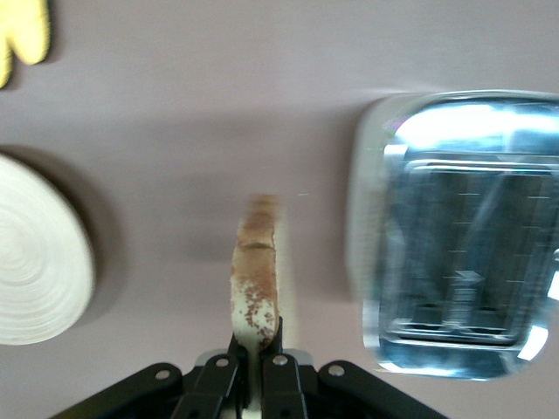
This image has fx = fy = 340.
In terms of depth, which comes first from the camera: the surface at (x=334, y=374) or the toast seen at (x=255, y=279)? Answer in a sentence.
Of the surface at (x=334, y=374) and the toast seen at (x=255, y=279), the lower depth value goes to the surface at (x=334, y=374).
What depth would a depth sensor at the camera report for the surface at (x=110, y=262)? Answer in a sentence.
Seen from the camera, the surface at (x=110, y=262) lies at a depth of 508 mm.
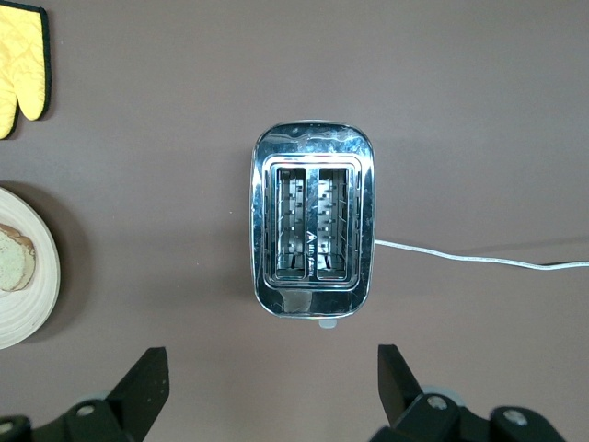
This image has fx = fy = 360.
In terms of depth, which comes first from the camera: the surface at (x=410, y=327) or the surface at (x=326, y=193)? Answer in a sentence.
Of the surface at (x=410, y=327) and the surface at (x=326, y=193), the lower depth value goes to the surface at (x=326, y=193).
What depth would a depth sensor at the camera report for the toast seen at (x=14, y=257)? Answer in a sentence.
Seen from the camera, the toast seen at (x=14, y=257) lies at a depth of 614 mm.
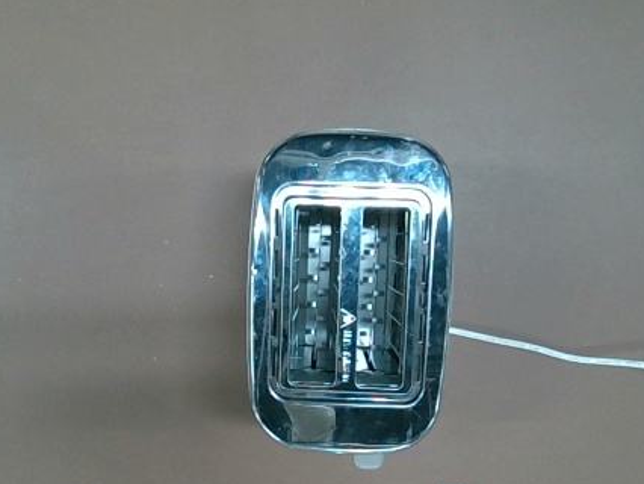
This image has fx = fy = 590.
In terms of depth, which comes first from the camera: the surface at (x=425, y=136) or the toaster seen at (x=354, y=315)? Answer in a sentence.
Of the surface at (x=425, y=136) and the toaster seen at (x=354, y=315), the lower depth value goes to the toaster seen at (x=354, y=315).
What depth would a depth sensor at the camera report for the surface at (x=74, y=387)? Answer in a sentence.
Seen from the camera, the surface at (x=74, y=387) lies at a depth of 628 mm.
